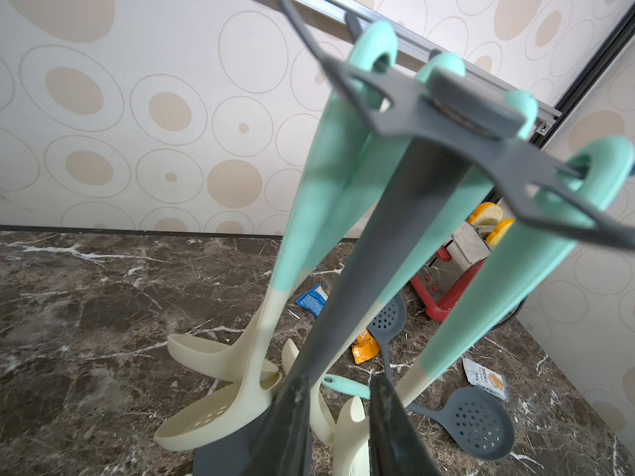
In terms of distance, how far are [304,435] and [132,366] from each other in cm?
38.1

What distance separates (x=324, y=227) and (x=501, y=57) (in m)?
0.665

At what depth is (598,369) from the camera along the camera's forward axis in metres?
0.587

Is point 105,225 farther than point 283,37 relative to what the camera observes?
Yes

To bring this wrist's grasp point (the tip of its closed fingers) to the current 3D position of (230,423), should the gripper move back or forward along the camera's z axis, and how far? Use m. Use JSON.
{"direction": "forward", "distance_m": 0.093}

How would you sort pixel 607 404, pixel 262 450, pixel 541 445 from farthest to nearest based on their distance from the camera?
1. pixel 607 404
2. pixel 541 445
3. pixel 262 450

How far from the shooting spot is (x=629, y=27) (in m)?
0.536

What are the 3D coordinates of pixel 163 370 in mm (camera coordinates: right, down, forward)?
(-201, 165, 371)

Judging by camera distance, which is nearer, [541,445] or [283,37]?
[283,37]

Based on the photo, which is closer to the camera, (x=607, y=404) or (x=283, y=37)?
(x=283, y=37)

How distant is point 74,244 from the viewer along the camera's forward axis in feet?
1.522

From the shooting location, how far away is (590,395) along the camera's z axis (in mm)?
600

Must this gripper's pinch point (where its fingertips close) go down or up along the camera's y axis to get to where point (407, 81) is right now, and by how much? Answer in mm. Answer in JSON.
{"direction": "up", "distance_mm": 90}

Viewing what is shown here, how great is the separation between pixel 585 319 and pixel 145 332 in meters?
0.938

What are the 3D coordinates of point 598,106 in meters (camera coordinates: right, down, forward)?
(0.689, -0.301, 0.597)

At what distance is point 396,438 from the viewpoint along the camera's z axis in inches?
2.49

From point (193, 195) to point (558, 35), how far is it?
827 millimetres

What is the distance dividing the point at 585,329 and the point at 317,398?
2.596 ft

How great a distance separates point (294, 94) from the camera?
0.478m

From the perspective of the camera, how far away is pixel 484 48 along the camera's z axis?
505 mm

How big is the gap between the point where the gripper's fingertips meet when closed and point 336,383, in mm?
337

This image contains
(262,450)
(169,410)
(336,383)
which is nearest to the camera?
(262,450)

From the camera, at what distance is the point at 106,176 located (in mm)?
477

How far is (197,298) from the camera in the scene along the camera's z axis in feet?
1.510

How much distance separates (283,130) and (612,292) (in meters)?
0.818

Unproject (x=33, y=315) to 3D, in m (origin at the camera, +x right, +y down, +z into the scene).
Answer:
(-0.365, 0.093, 0.376)

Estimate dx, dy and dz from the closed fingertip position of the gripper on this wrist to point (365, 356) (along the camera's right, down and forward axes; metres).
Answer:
(0.079, 0.147, 0.372)
